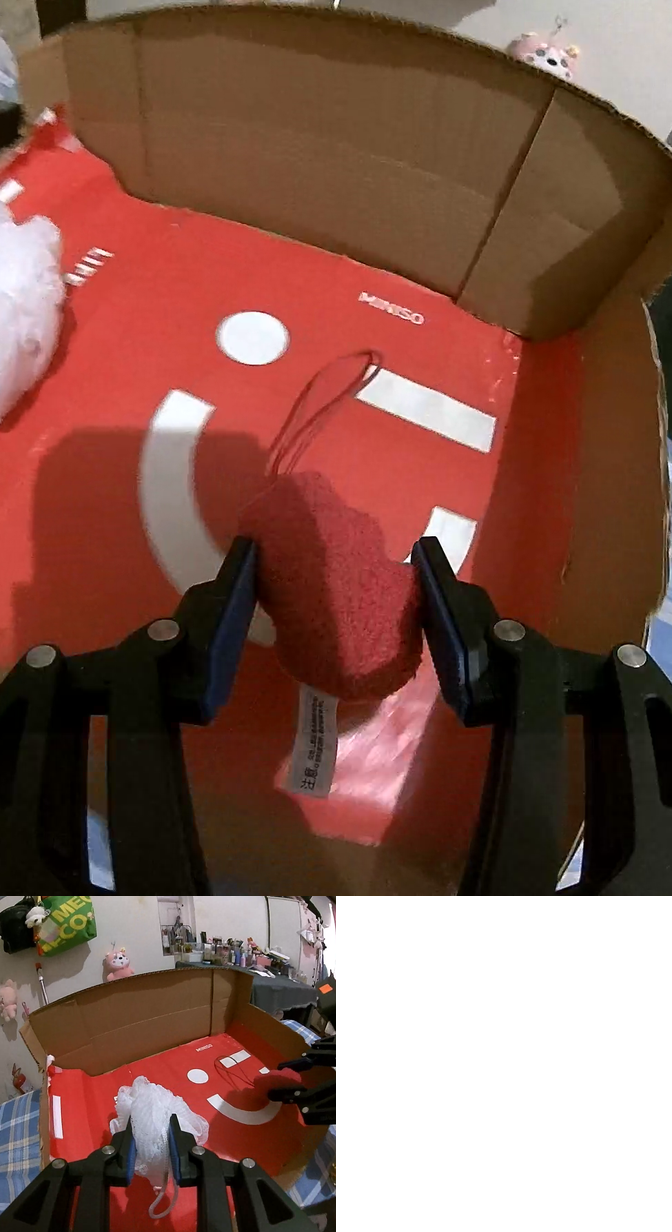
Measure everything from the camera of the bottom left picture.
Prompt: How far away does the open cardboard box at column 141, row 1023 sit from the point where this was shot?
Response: Somewhere near 24.0 centimeters.

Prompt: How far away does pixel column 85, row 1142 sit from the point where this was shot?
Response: Somewhere near 14.7 centimeters.

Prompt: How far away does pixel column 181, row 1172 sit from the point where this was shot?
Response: Somewhere near 6.0 centimeters.

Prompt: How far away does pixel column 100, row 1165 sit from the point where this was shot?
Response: Somewhere near 5.7 centimeters.

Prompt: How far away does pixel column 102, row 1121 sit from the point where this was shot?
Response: Somewhere near 18.9 centimeters.

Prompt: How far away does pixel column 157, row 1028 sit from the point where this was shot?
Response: Somewhere near 25.8 centimeters.

